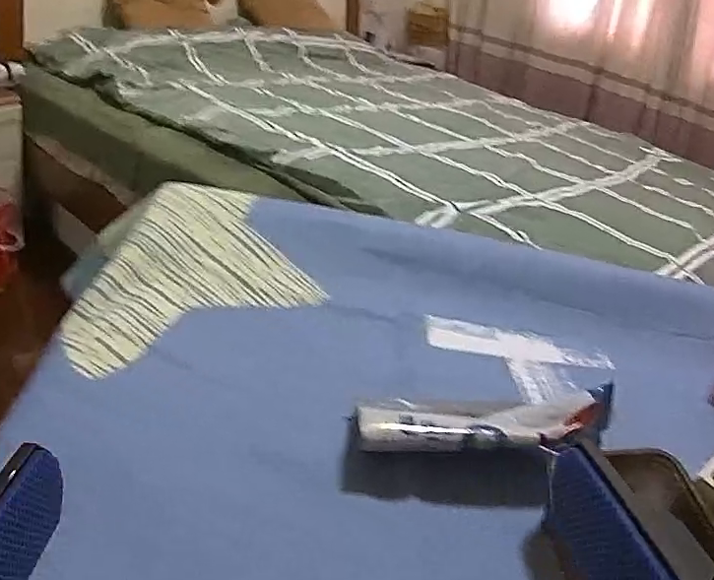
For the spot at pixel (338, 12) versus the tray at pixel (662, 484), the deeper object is the spot at pixel (338, 12).
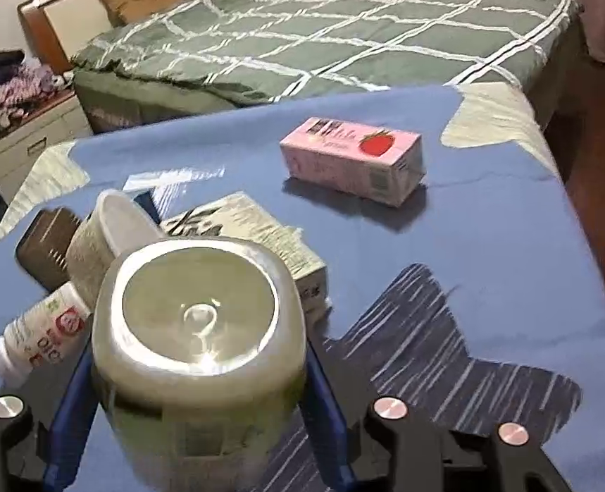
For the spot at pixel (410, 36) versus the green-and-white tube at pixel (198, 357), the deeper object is the spot at pixel (410, 36).
